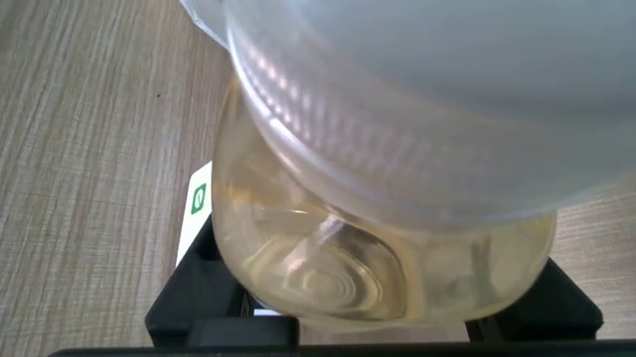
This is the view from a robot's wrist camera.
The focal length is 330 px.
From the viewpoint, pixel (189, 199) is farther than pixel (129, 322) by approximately 3.9 centimeters.
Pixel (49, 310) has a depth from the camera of 15.7 centimeters.
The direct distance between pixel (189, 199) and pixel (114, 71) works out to 10.1 centimeters.
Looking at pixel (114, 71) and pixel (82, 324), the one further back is pixel (114, 71).
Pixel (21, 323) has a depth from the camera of 14.9 centimeters.
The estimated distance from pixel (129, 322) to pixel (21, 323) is 4.5 centimeters.
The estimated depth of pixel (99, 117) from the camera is 20.2 centimeters.
